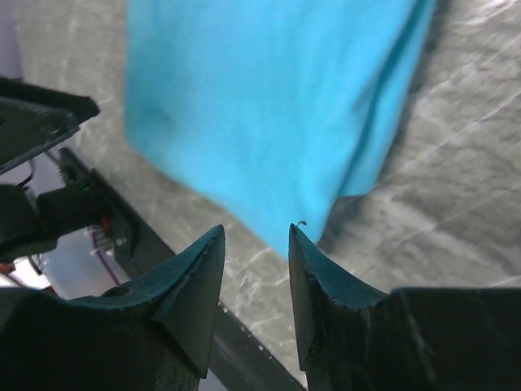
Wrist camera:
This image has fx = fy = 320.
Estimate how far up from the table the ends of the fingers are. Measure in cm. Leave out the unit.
7.9
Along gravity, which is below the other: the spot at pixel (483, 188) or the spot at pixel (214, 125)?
spot at pixel (483, 188)
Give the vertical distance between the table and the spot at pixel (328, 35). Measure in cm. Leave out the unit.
2.1
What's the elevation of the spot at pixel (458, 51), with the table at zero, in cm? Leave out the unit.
0.0
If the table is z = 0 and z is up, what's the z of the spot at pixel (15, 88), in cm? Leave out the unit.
10.3
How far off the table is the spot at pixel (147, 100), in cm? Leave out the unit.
2.6
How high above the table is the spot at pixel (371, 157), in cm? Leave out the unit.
1.6
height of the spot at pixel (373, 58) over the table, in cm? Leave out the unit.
2.1
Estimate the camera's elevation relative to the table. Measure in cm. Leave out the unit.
17.7
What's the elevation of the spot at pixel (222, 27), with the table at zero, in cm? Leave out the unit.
2.1
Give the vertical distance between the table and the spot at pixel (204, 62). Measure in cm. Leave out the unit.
2.2
